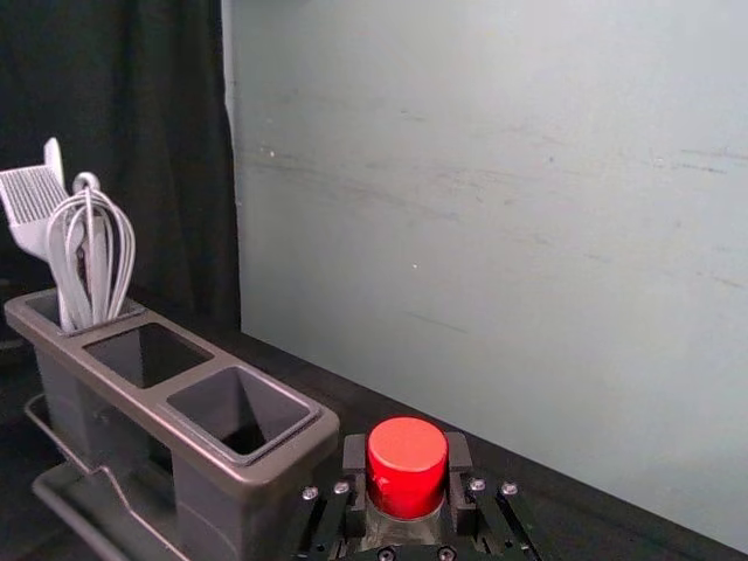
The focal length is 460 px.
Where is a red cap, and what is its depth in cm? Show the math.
Position in the image: (407, 466)
Opposite edges: (407, 416), (407, 520)
Size in pixels = 520 − 416 = 104 px
Actual size ≈ 3.1 cm
Depth = focal length × actual size / size in pixels = 460 × 3.1 / 104 = 13.7 cm
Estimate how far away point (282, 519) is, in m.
0.224
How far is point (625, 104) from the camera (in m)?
0.574
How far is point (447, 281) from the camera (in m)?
0.772
